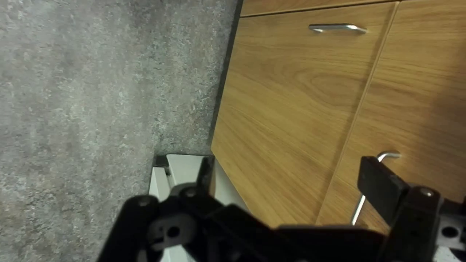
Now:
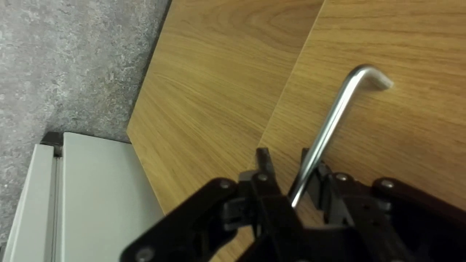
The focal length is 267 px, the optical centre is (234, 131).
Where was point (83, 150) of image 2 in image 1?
[183, 168]
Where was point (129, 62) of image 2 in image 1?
[205, 94]
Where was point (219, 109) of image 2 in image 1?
[282, 140]
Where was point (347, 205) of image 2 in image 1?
on the gripper
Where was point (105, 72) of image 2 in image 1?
[189, 105]
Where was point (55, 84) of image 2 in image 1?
[157, 120]
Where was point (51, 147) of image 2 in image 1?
[163, 168]
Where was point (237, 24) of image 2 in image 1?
[288, 78]
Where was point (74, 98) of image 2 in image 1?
[170, 128]
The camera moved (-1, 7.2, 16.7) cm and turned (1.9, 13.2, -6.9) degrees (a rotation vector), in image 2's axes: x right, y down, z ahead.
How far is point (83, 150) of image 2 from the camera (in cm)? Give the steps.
Same point in image 1: (183, 168)
Lens distortion: small
With the camera's turn undone = (183, 168) rotated by (-1.9, -13.2, 6.9) degrees = (110, 169)
Parallax in x = 110 - 83 = 27 px
Pixels from centre = 110 - 234 = -124 px
Depth = (focal length * move right - pixels from centre * move ahead) / parallax = (267 * (-1) - (-124) * 16.7) / 27 = (-267 - (-2070.8)) / 27 = 1803.8 / 27 = 66.8 cm
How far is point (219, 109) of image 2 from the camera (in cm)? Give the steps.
Same point in image 1: (282, 140)
Lens distortion: small
With the camera's turn undone = (282, 140) rotated by (-1.9, -13.2, 6.9) degrees = (218, 151)
Parallax in y = 151 - 109 = 42 px
Pixels from centre = 151 - 131 = 20 px
Depth = (focal length * move down - pixels from centre * move ahead) / parallax = (267 * 7.2 - 20 * 16.7) / 42 = (1922.4 - 334) / 42 = 1588.4 / 42 = 37.8 cm
